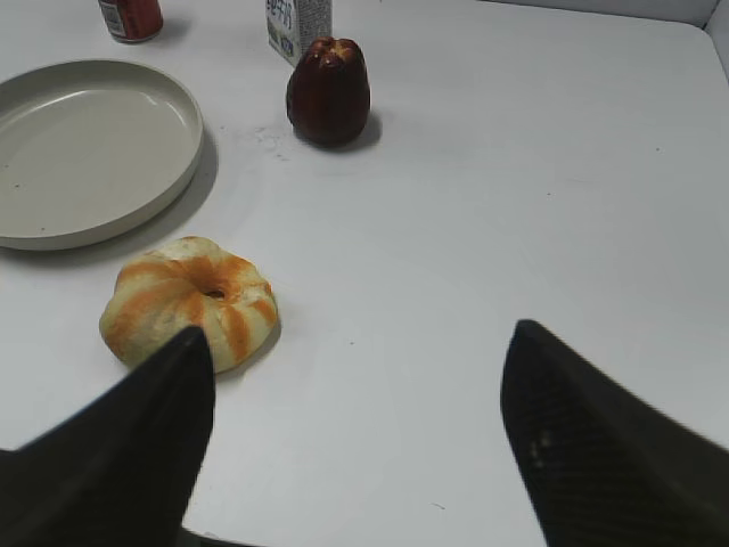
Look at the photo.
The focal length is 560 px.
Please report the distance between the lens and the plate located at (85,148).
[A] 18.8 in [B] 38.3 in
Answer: A
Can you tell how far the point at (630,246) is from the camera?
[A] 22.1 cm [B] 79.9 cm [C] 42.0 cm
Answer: C
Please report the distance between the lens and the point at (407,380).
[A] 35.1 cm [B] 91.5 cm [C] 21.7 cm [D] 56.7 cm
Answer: A
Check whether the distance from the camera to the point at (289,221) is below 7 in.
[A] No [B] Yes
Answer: A
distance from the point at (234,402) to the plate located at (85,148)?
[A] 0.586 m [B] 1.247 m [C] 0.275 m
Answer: C
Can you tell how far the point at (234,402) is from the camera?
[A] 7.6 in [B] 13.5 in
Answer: B
